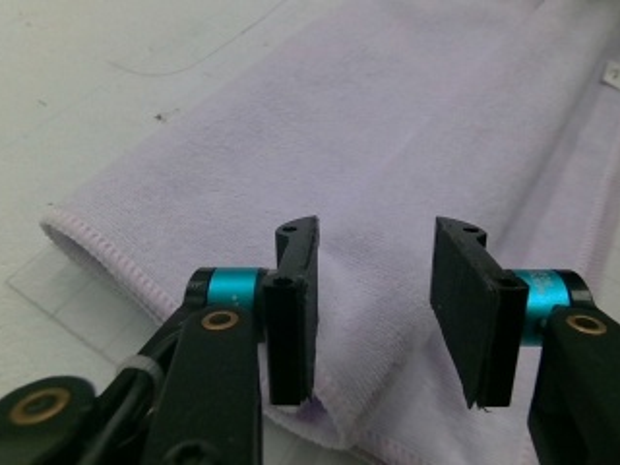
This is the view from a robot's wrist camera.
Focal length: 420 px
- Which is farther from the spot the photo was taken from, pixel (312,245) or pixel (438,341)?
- pixel (438,341)
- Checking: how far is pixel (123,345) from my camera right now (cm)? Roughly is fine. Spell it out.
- fifteen centimetres
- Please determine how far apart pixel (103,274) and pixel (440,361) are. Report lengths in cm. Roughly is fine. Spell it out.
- twelve centimetres
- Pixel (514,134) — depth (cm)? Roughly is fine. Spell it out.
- twenty-one centimetres
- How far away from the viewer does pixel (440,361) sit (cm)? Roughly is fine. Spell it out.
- fourteen centimetres
